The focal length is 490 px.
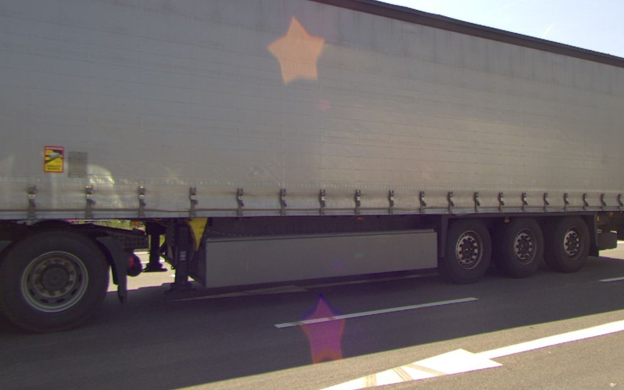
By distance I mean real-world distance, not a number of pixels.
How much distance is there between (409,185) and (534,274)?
2.85m

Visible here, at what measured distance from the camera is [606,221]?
11.4 metres

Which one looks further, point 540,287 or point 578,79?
point 578,79

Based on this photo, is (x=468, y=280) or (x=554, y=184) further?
(x=554, y=184)

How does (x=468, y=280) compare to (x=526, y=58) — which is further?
(x=526, y=58)

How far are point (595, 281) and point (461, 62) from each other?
3928 mm

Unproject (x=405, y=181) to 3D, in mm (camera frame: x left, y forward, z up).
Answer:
(-1353, 7089, 190)

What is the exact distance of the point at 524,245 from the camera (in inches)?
330

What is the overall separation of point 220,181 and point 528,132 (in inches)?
217

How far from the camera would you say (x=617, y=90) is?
9561 millimetres

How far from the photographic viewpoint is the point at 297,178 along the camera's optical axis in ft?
20.6

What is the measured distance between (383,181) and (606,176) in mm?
5316

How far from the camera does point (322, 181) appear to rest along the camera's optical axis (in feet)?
21.2

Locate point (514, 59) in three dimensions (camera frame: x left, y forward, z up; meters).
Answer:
(-3.41, 8.13, 2.18)

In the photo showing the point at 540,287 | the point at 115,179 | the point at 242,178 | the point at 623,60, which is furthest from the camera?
the point at 623,60

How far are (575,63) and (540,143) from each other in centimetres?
179

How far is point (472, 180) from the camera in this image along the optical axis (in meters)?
7.72

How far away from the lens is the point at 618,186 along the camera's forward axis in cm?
959

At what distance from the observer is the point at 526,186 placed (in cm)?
833

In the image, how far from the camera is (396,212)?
7.61 meters

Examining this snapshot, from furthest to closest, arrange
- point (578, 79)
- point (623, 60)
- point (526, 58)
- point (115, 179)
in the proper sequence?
point (623, 60) > point (578, 79) > point (526, 58) > point (115, 179)

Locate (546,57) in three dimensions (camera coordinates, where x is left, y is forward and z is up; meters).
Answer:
(-4.13, 8.49, 2.32)

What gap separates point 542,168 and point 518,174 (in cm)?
63
